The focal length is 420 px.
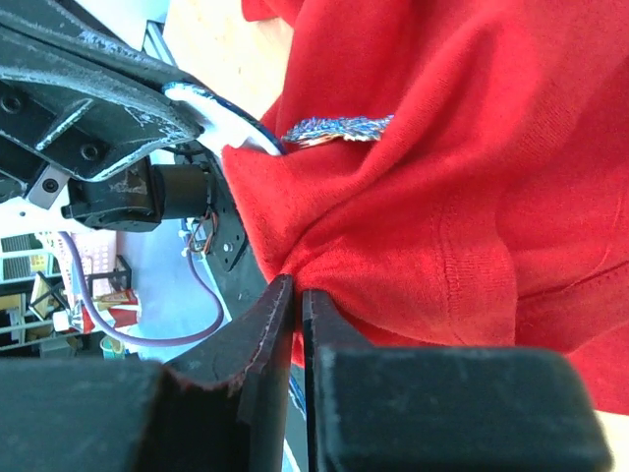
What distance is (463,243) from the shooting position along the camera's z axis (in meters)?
0.139

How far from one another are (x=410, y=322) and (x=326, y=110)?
3.23 inches

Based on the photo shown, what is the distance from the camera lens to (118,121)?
14.4 cm

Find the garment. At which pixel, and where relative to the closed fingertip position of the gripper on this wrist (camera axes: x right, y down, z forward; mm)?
[492, 197], offset (66, -30, -7)

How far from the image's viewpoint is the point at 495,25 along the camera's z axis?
0.419 feet

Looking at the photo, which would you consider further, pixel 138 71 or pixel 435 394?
pixel 138 71

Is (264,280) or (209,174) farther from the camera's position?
(209,174)

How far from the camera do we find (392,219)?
0.455ft

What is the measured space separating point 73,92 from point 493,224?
14.7 centimetres

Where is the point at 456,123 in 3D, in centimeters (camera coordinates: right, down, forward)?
(4.6, -3.6, 13.5)

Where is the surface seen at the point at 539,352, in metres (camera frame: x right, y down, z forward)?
(0.019, 0.010, 0.035)

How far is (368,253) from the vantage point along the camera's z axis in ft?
0.442

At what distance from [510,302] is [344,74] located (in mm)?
100

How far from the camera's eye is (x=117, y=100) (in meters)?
0.123

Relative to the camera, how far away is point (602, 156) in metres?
0.155

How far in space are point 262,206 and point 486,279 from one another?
0.246ft

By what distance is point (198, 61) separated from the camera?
20.13 inches

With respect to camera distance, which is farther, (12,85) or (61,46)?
(12,85)
